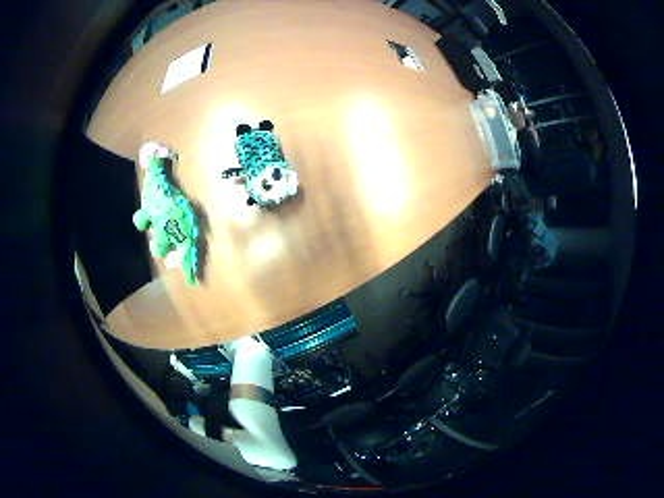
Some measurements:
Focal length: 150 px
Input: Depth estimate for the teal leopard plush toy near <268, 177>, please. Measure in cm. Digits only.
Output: 20.5
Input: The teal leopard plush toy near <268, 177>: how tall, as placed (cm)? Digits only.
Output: 7.7
